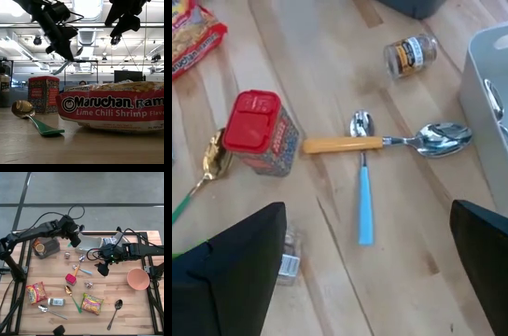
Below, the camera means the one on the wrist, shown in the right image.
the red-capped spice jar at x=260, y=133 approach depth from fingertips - 7.4 inches
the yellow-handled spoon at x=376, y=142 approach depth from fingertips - 9.5 inches
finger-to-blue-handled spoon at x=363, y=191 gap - 8.9 inches
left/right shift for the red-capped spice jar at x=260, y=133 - left: 3.7 inches
